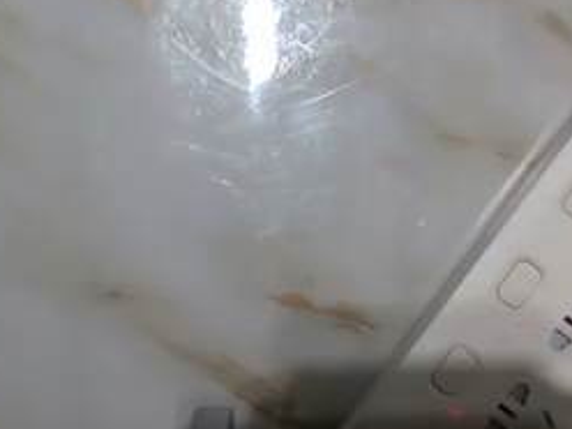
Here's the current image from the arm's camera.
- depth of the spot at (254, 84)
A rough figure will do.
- 0.43 m
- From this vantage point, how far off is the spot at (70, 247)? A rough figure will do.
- 0.43 m
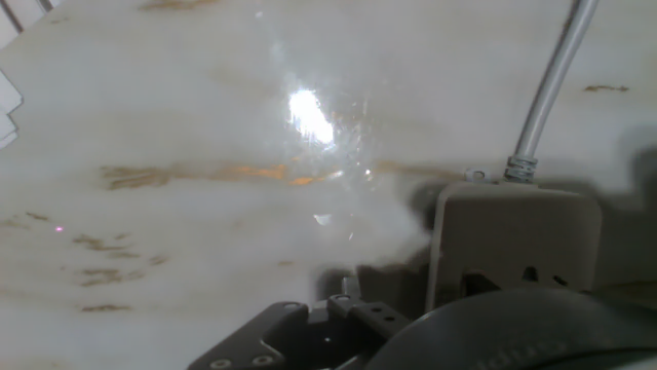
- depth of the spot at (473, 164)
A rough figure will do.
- 0.25 m
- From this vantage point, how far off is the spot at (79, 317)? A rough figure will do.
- 0.27 m
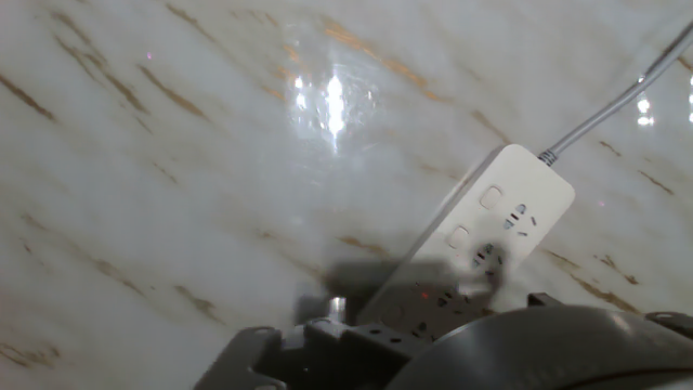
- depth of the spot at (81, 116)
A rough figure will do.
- 0.41 m
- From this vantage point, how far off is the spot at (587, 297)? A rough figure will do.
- 0.44 m
